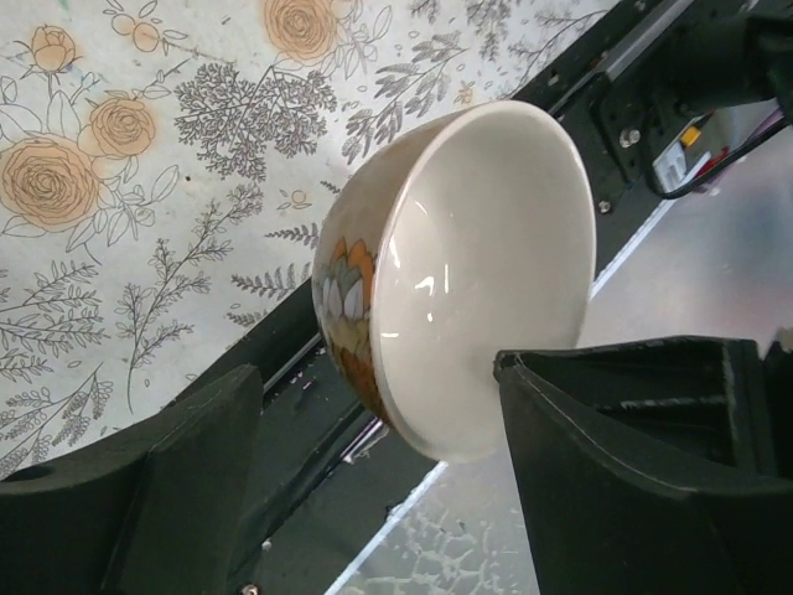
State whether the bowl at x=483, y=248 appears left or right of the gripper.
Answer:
right
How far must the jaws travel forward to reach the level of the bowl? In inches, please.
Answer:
roughly 2.8 inches
